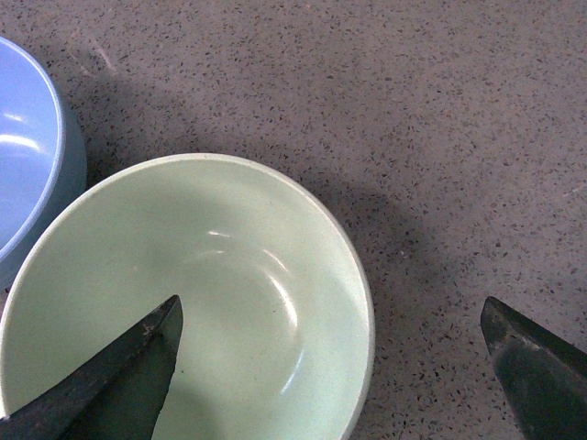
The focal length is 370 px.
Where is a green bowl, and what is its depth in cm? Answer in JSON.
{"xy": [215, 229], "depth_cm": 17.8}
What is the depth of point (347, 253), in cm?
12.9
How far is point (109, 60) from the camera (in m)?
0.23
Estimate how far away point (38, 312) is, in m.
0.13
